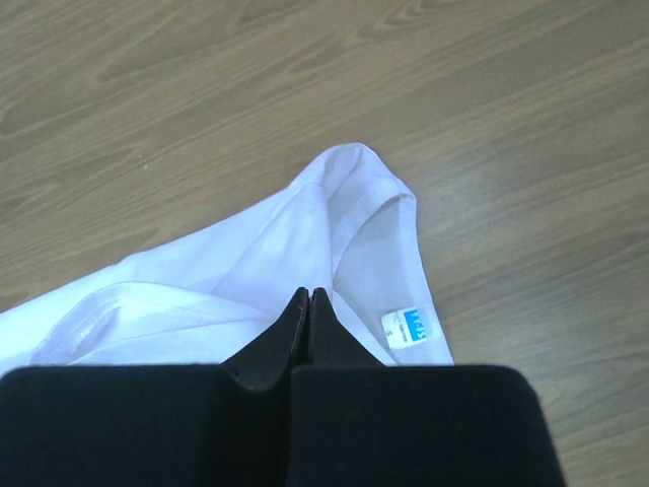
Measured from the camera, point (585, 431) is 10 inches away.
The estimated depth of point (487, 141) from the camera is 11 inches.
The 3D distance between point (277, 471) and point (370, 227) comes to 9 inches.
Point (378, 289) appears at a camera distance of 11 inches.
Point (422, 201) is at a depth of 11 inches.
Point (527, 84) has a depth from the camera of 11 inches.
Point (585, 431) and point (422, 201) are 7 inches apart.
